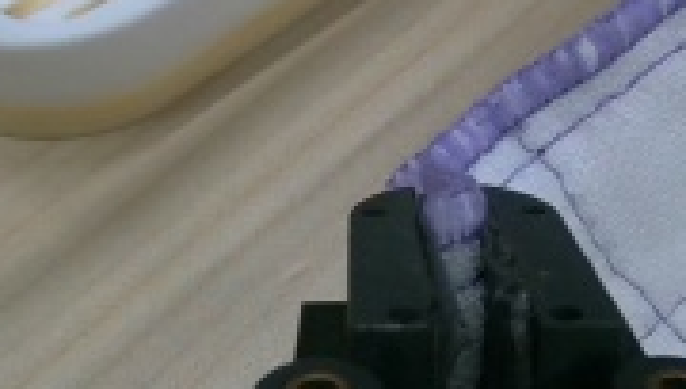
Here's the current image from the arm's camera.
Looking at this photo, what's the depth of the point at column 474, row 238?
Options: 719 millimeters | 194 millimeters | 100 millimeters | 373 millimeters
100 millimeters
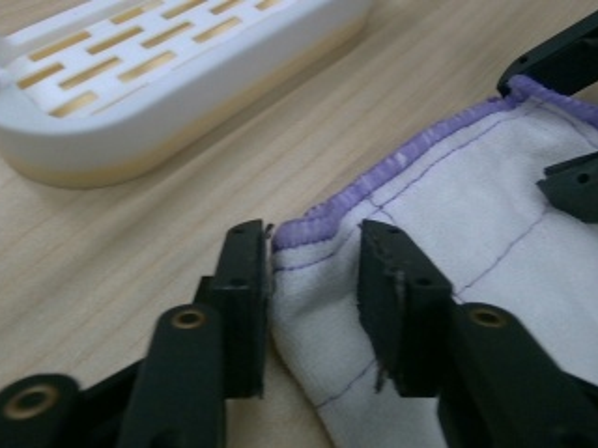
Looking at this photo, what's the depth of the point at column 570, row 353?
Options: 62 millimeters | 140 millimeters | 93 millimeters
93 millimeters
